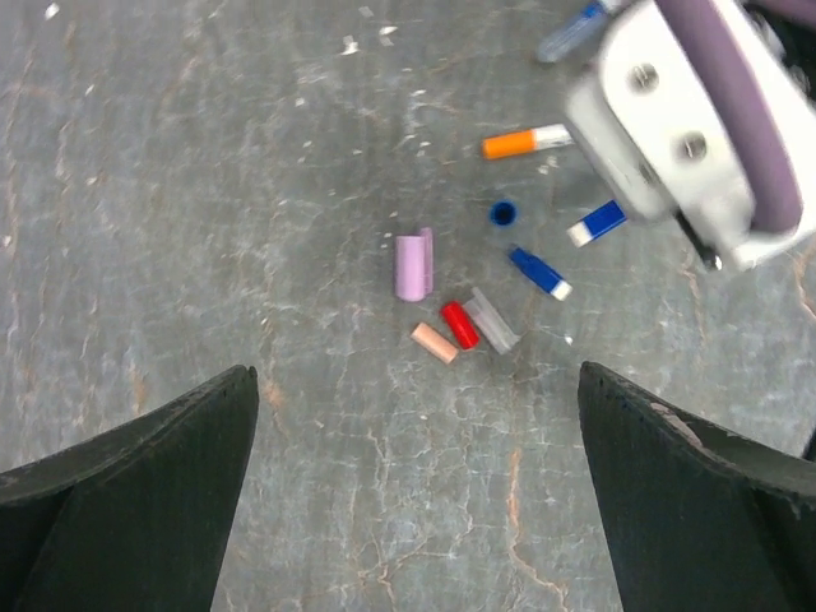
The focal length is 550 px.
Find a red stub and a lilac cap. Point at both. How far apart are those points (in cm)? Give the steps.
Red stub: at (457, 319), depth ≈ 34.6 cm
Lilac cap: at (412, 245), depth ≈ 33.2 cm
Gap in the image plane ≈ 5.3 cm
Depth gap = 34.6 - 33.2 = 1.4 cm
Distance = √(gap in the image plane² + depth gap²) = √(5.3² + 1.4²) = 5.5 cm
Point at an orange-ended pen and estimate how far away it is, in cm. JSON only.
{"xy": [528, 139], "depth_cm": 32.6}
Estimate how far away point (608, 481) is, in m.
0.124
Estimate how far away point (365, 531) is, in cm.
38.2
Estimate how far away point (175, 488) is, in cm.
9.8
